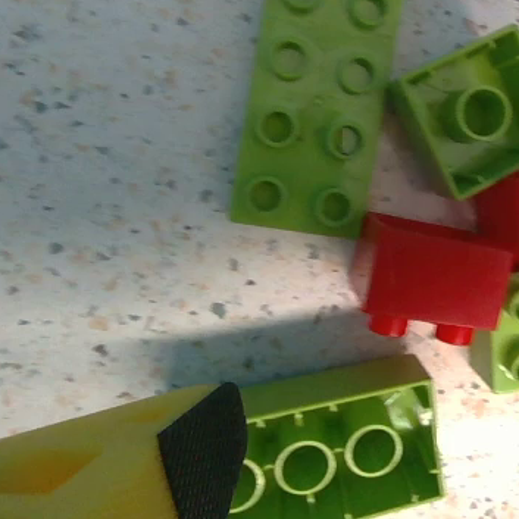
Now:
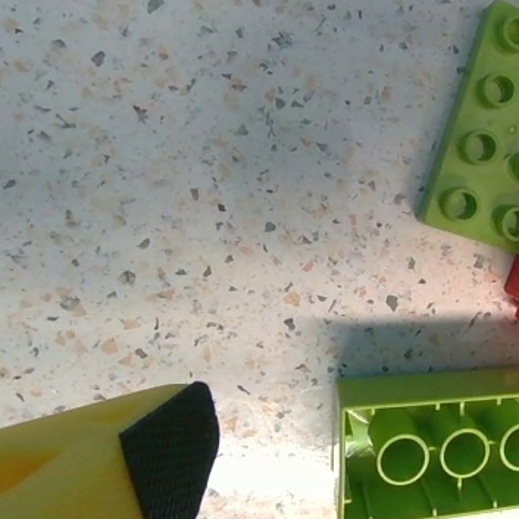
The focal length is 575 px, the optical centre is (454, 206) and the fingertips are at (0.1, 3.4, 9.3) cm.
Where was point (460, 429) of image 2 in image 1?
[296, 443]
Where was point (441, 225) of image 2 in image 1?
[250, 220]
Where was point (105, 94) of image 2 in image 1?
out of view
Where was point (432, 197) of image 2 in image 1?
[235, 190]
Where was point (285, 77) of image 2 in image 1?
[41, 76]
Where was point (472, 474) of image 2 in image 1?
[318, 488]
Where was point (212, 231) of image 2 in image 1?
out of view
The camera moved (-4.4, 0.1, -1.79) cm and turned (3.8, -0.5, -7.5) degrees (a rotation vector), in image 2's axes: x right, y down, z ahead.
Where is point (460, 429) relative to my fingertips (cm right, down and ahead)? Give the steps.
Same point in image 1: (296, 443)
Lens distortion: small
With the camera's turn undone = (296, 443) rotated by (-3.8, 0.5, 7.5) degrees = (264, 465)
Parallax in x = 264 − 460 = -196 px
Pixels from centre = 264 − 454 = -190 px
Depth = (focal length × move right − pixels from centre × move ahead) ÷ parallax = (575 × (-4.4) − (-190) × (-1.79)) ÷ (-196) = (-2530 − 340.1) ÷ (-196) = -2870.1 ÷ (-196) = 14.6 cm
Right of the camera = (x − centre x) × depth ÷ focal length = (460 − 454) × 14.6 ÷ 575 = 0.2 cm
Down from the camera = (y − centre y) × depth ÷ focal length = (429 − 206) × 14.6 ÷ 575 = 5.7 cm
Offset = (right, down, depth) − fingertips = (0.2, 5.7, 14.6) − (0.1, 3.4, 9.3) = (0.1, 2.3, 5.3) cm
Would the fingertips close on that exact spot? no
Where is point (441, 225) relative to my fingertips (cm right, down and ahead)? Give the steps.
Same point in image 1: (250, 220)
Lens distortion: small
With the camera's turn undone = (250, 220) rotated by (-3.8, 0.5, 7.5) degrees = (253, 232)
Parallax in x = 253 − 441 = -188 px
Pixels from centre = 253 − 454 = -201 px
Depth = (focal length × move right − pixels from centre × move ahead) ÷ parallax = (575 × (-4.4) − (-201) × (-1.79)) ÷ (-188) = (-2530 − 359.79) ÷ (-188) = -2889.79 ÷ (-188) = 15.4 cm
Right of the camera = (x − centre x) × depth ÷ focal length = (441 − 454) × 15.4 ÷ 575 = -0.3 cm
Down from the camera = (y − centre y) × depth ÷ focal length = (225 − 206) × 15.4 ÷ 575 = 0.5 cm
Offset = (right, down, depth) − fingertips = (-0.3, 0.5, 15.4) − (0.1, 3.4, 9.3) = (-0.4, -2.9, 6.1) cm
Would the fingertips close on that exact spot? no
